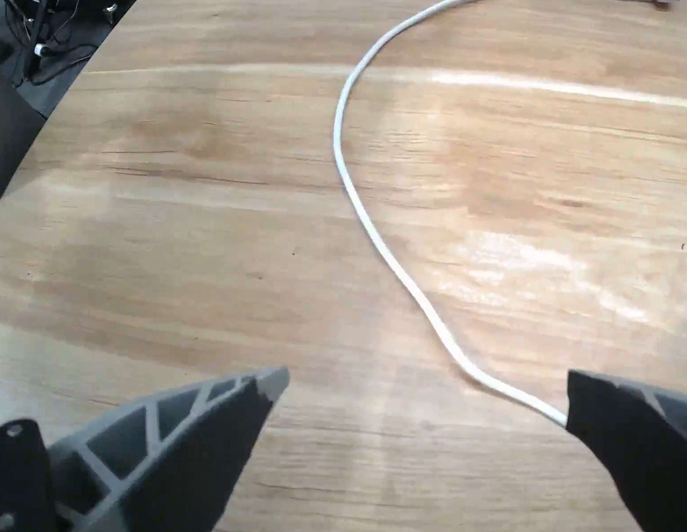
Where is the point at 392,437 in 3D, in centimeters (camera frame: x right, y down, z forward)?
(1.7, 6.5, 16.2)

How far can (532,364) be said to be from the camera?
0.161 meters

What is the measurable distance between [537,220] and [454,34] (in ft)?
0.417

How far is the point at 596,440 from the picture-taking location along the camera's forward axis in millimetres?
89

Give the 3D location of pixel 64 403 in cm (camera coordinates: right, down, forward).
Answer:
(-12.6, 6.1, 19.4)

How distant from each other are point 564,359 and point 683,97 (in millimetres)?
162

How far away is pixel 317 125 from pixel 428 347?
128 millimetres

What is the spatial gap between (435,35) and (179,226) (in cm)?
17.3

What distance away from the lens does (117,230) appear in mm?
224

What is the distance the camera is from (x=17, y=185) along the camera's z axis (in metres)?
0.252

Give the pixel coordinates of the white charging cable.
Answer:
(343, 170)

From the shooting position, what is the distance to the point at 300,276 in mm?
195

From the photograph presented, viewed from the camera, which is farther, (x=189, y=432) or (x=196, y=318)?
(x=196, y=318)

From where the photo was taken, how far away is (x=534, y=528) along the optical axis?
0.140 meters

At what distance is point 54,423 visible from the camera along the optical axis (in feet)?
0.628

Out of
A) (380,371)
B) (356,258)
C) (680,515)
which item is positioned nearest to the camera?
(680,515)

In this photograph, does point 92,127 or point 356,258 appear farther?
point 92,127

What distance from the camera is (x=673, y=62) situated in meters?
0.201
